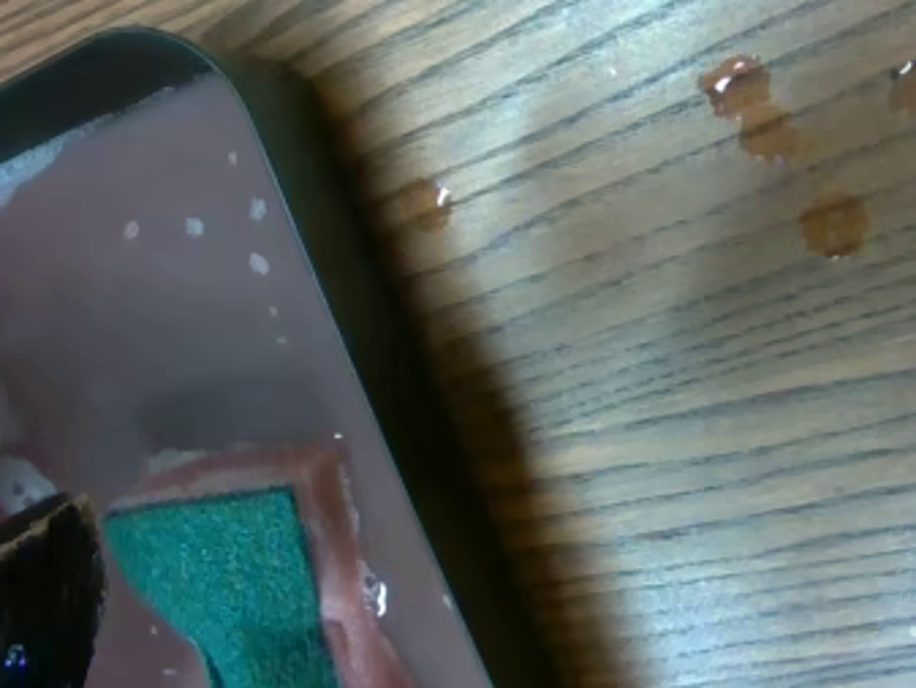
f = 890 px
Euclidean distance to the green sponge seen at [218, 577] from fingertips: 137 millimetres.
